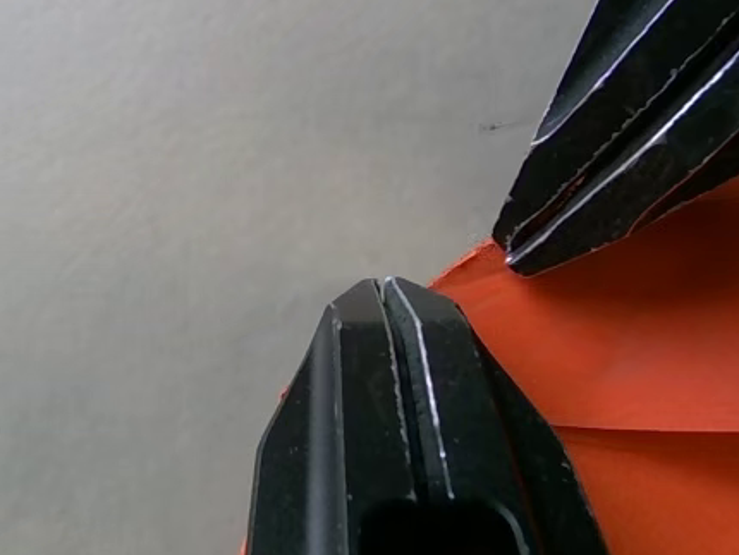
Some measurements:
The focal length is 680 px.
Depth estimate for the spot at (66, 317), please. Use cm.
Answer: Roughly 11.0 cm.
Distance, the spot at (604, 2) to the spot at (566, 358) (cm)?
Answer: roughly 5.1 cm
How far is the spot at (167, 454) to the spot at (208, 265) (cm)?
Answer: ~3.1 cm
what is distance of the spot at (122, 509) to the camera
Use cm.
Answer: About 9.7 cm from the camera.
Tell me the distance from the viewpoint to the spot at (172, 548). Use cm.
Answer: I'd estimate 9.4 cm.
